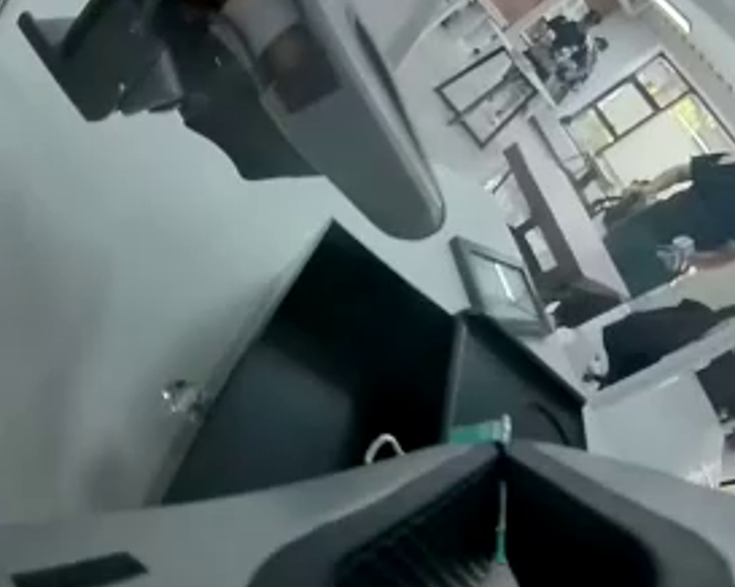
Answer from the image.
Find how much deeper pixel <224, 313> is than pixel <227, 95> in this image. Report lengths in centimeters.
Roughly 9.4 cm.
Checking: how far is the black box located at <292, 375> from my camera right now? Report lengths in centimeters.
The camera is 25.0 cm from the black box located at <292, 375>.
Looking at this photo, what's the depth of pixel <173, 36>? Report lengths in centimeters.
Close to 11.5 cm.
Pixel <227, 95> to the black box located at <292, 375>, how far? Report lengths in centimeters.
I'd say 15.8 cm.
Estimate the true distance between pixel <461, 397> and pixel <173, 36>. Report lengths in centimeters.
I get 20.8 cm.
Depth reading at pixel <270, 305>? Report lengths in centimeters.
Approximately 19.0 cm.
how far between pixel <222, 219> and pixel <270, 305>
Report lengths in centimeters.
About 10.7 cm, straight-line.
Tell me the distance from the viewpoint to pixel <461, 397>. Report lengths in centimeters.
Maybe 22.2 cm.
